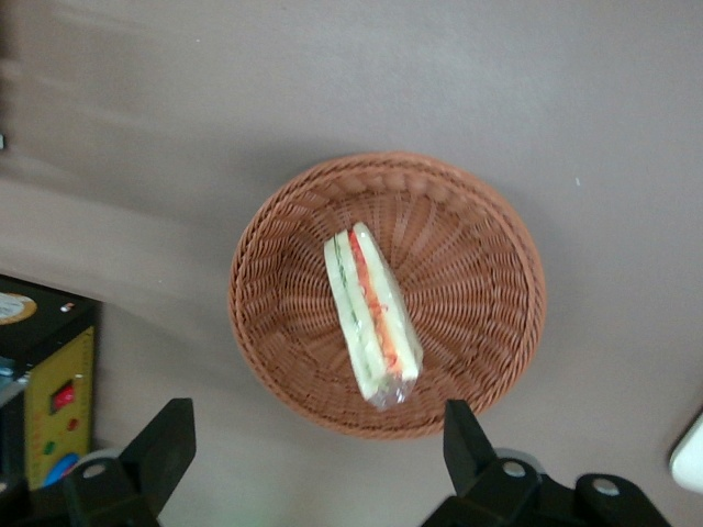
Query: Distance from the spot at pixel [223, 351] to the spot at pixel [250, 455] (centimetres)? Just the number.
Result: 15.2
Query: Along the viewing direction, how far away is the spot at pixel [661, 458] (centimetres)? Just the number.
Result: 49.3
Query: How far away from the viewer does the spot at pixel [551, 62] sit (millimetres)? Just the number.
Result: 359
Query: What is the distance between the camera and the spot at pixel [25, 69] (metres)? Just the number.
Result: 0.395
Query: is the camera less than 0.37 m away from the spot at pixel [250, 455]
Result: no
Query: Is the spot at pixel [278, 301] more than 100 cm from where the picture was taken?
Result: no
